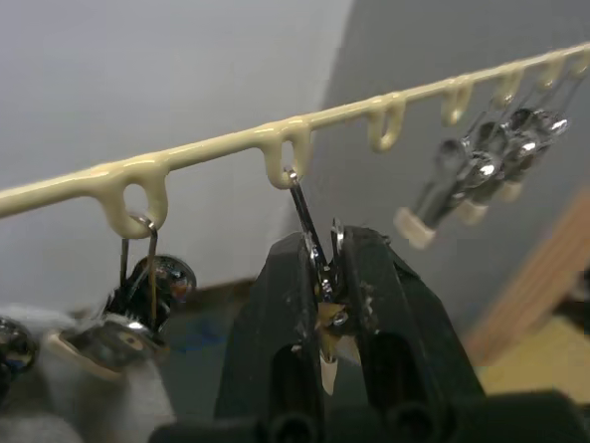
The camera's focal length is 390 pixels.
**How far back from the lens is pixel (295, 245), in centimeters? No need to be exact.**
10

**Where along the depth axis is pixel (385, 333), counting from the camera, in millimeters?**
65

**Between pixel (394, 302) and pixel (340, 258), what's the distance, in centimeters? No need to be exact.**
2

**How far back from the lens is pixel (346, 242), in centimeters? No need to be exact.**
9

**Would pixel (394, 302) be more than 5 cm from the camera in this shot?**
Yes.

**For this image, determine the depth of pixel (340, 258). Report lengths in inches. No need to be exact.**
4

